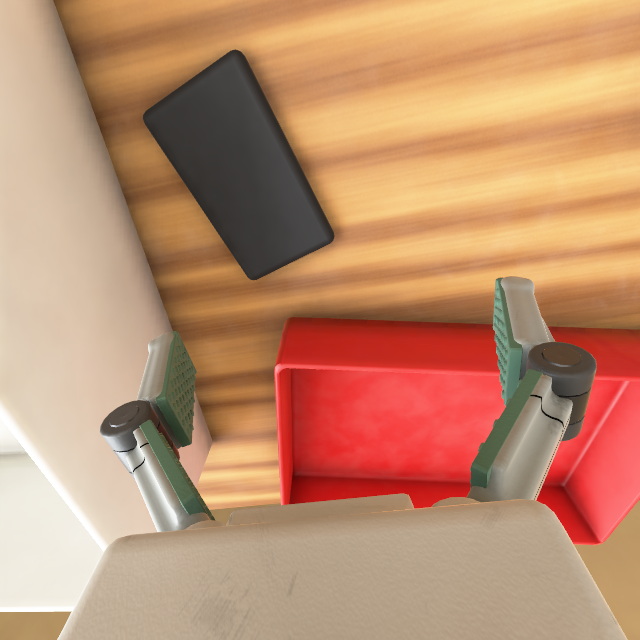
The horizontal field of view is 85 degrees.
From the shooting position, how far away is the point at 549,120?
29.3cm

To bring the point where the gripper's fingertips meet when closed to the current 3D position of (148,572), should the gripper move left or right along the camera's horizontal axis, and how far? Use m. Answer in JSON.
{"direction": "left", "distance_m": 0.033}

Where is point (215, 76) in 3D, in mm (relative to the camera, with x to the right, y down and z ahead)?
(-80, -188, 269)

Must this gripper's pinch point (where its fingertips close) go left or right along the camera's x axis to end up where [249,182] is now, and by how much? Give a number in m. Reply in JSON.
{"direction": "left", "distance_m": 0.068}

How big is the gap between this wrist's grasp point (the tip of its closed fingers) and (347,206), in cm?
20.9

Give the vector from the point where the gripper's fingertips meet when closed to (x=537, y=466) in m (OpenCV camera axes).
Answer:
(0.044, 0.030, -0.079)

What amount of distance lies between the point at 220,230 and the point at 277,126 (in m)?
0.10

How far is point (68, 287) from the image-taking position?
255 millimetres

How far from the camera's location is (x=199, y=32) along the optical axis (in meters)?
0.27

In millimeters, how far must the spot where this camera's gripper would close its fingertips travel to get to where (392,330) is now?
226

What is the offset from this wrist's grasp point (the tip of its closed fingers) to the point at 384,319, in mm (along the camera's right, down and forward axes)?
(67, -4, 237)

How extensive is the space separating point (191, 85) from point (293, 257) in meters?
0.16

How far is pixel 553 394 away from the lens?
0.308ft

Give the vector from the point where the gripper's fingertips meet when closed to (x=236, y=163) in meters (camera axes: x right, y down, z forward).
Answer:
(-0.078, -0.138, 0.141)

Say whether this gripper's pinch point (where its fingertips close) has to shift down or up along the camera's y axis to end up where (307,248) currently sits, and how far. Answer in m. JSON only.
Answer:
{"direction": "up", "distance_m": 0.073}

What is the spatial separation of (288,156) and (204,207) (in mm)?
90

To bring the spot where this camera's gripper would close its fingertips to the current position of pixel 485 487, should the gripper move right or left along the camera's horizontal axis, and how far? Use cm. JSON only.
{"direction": "right", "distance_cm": 3.0}

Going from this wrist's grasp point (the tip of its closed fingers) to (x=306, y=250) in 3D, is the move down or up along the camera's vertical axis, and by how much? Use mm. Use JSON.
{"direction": "up", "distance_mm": 71}

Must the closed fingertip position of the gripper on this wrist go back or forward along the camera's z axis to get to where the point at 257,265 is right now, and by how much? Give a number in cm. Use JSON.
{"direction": "forward", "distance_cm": 18.8}

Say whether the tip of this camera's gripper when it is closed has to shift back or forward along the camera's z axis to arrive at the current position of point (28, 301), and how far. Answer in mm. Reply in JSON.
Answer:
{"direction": "forward", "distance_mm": 64}
